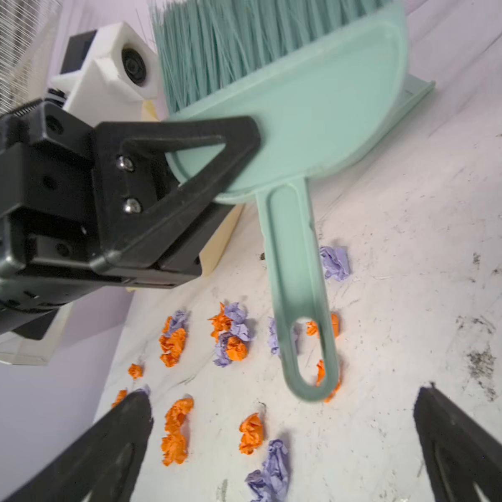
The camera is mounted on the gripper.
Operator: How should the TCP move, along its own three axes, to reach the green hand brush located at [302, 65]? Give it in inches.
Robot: 0.5 in right, 3.8 in up and 3.1 in forward.
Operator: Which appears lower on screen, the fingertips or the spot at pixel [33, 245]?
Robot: The fingertips.
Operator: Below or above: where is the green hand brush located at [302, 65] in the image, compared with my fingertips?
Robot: Above.
